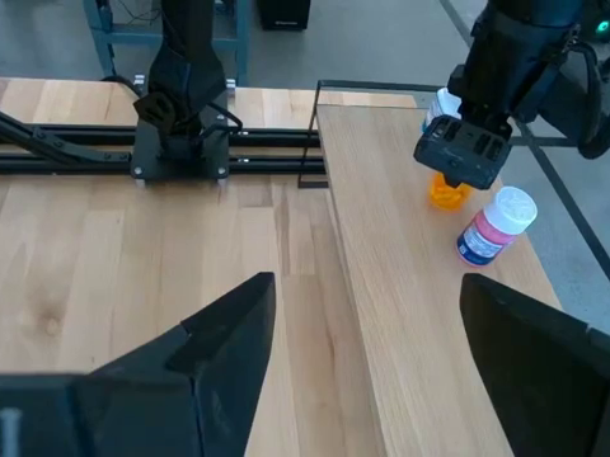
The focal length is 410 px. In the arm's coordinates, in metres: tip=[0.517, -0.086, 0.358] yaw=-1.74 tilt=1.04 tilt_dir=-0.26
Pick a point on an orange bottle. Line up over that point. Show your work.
Orange bottle: at (447, 197)
Spot straight below the gripper: below the image
Offset right in the image: about 0.140 m
Offset up in the image: about 0.219 m
Image right, in the arm's axes = (cos(yaw), sin(yaw)) = (cos(-1.74), sin(-1.74)) = (-0.168, -0.986)
Image up, in the arm's axes = (-sin(yaw), cos(yaw)) = (0.986, -0.168)
Move = offset right * image right + offset up * image up = 0.140 * (-0.168, -0.986) + 0.219 * (0.986, -0.168) = (0.192, -0.175) m
Goal = tip + move = (0.517, -0.086) + (0.192, -0.175) = (0.709, -0.261) m
Length of the move = sqrt(0.192^2 + (-0.175)^2) = 0.260 m
Lined up before the move (within 0.02 m)? 0.260 >= 0.02, so no
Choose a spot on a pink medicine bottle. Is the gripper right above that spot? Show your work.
Pink medicine bottle: at (501, 221)
Spot straight below the gripper: below the image
Offset right in the image: about 0.159 m
Offset up in the image: about 0.159 m
Image right, in the arm's axes = (cos(yaw), sin(yaw)) = (cos(-1.74), sin(-1.74)) = (-0.168, -0.986)
Image up, in the arm's axes = (-sin(yaw), cos(yaw)) = (0.986, -0.168)
Move = offset right * image right + offset up * image up = 0.159 * (-0.168, -0.986) + 0.159 * (0.986, -0.168) = (0.130, -0.183) m
Goal = tip + move = (0.517, -0.086) + (0.130, -0.183) = (0.647, -0.269) m
Length of the move = sqrt(0.130^2 + (-0.183)^2) = 0.224 m
Lined up (within 0.02 m)? 0.224 >= 0.02, so no
